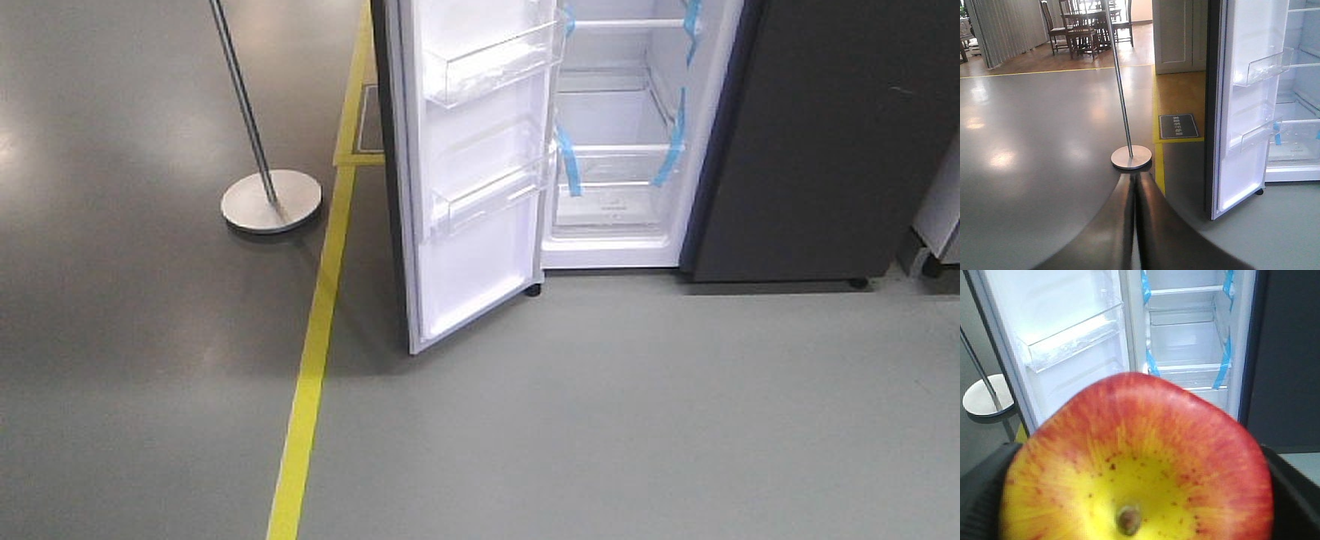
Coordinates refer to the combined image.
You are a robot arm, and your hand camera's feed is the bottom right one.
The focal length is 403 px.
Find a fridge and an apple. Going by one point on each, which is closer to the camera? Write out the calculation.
Fridge: at (1187, 312), depth ≈ 173.7 cm
Apple: at (1137, 475), depth ≈ 9.4 cm
Compare the depths: 9.4 < 173.7
Answer: apple
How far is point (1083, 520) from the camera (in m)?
0.088
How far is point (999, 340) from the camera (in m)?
0.941
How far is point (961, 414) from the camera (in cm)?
188.6
